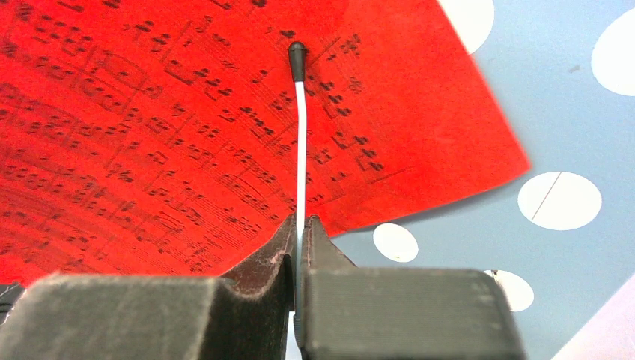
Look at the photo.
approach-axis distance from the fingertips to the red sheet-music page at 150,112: 36 millimetres.
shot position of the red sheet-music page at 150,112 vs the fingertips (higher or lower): Higher.
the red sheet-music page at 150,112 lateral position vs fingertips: 67 millimetres left.
